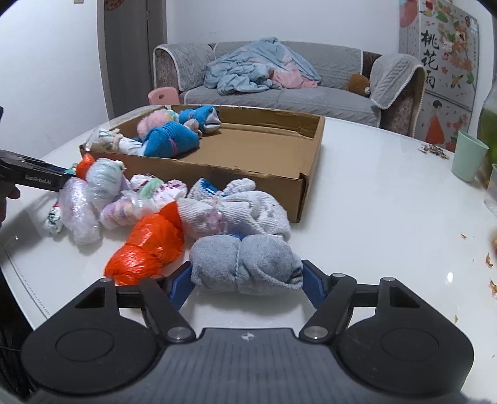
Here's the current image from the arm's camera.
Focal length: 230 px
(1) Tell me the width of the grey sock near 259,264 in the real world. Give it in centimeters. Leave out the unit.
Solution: 3.3
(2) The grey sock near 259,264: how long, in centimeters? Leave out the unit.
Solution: 6.3
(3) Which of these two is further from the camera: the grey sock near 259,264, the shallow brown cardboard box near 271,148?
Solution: shallow brown cardboard box
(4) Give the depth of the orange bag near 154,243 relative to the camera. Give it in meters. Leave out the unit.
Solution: 0.149
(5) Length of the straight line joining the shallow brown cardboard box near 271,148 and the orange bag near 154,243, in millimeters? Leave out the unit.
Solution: 241
